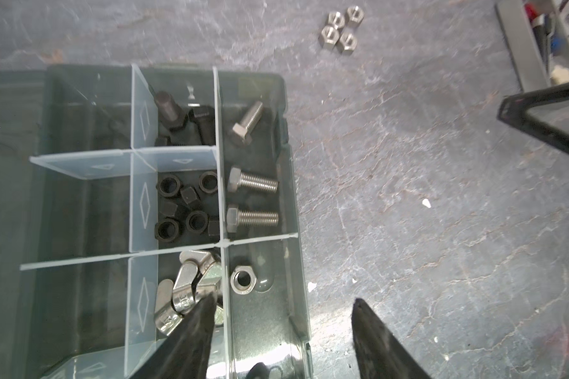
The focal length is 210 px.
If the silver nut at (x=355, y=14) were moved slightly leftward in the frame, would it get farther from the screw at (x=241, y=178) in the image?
no
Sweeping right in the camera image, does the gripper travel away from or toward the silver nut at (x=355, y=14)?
toward
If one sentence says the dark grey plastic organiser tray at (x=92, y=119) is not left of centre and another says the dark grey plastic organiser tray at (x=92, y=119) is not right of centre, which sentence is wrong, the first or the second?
the first
